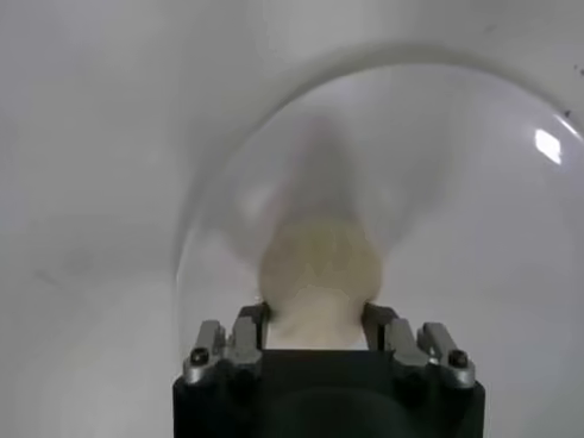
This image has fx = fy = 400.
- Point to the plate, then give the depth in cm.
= 483,213, 27.7 cm
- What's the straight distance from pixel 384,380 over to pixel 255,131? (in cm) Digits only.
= 17.7
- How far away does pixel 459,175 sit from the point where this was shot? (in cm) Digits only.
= 27.3
